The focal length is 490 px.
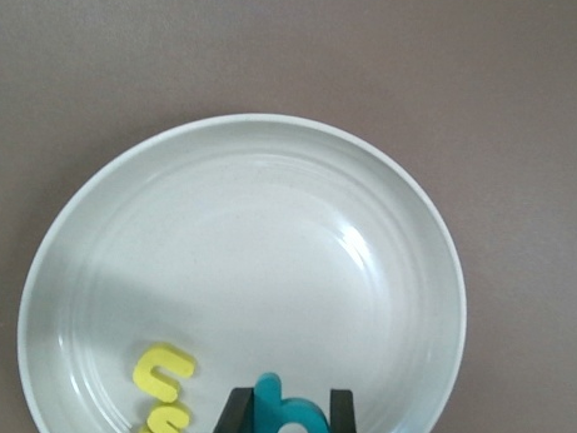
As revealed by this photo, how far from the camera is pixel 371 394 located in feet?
0.81

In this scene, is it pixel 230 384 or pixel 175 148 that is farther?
pixel 230 384

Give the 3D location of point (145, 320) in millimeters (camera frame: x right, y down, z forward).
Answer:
(-65, 48, 226)

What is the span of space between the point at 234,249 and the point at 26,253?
3.54 inches

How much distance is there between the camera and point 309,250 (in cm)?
23.5

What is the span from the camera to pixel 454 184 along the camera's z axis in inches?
9.84

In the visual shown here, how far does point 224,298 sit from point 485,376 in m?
0.15

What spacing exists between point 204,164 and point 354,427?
13.0 cm

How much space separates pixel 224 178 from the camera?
0.728 feet

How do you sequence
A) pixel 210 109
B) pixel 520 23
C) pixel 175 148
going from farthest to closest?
pixel 520 23 → pixel 210 109 → pixel 175 148

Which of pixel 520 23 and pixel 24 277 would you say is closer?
pixel 24 277

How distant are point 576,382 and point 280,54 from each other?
25.5cm

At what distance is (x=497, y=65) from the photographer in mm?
247

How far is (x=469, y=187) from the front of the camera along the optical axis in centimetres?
25.1

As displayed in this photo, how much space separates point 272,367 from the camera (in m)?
0.24

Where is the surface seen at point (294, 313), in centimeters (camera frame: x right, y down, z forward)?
(0.3, 4.8, 23.8)

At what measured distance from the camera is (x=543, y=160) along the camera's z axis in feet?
0.84

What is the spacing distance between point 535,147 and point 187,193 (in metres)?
0.18

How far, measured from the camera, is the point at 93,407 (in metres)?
0.22

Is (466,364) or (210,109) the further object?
(466,364)

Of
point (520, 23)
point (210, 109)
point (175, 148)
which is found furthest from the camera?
point (520, 23)

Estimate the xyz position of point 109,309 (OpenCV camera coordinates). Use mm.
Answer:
(-80, 42, 221)

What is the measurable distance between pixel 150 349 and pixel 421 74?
0.608ft
